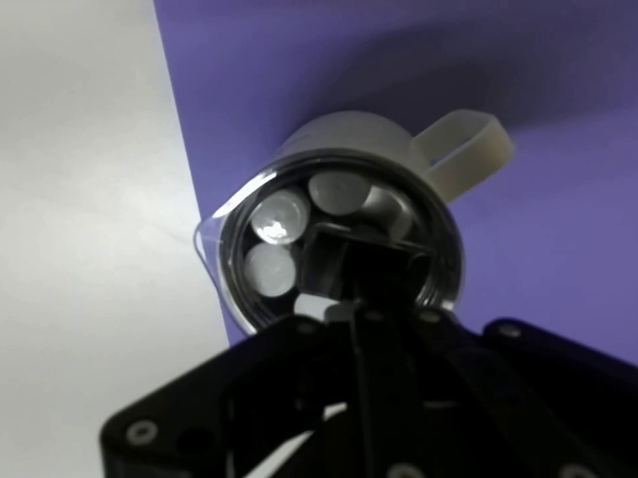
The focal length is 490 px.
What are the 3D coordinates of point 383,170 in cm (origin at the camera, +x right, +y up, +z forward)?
(2.2, 2.4, 16.9)

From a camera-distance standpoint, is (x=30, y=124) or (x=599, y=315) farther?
(x=599, y=315)

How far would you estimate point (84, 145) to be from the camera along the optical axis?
9.82 inches

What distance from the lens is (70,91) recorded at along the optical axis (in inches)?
9.42

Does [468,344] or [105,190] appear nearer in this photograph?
[468,344]

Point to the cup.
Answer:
(347, 132)

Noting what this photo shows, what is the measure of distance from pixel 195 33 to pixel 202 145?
0.054m

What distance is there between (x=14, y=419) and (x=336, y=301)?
0.271 metres

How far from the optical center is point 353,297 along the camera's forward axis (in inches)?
6.07

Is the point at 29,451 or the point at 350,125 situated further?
the point at 29,451

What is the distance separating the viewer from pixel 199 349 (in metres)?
0.301

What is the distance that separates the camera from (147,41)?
233 millimetres

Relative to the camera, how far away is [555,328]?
12.18 inches

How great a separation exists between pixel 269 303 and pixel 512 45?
175 millimetres

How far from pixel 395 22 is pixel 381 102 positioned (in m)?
0.037

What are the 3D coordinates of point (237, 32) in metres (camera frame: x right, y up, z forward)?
(-0.039, 0.100, 0.233)

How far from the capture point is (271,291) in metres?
0.181

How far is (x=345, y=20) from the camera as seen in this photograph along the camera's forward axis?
0.771ft
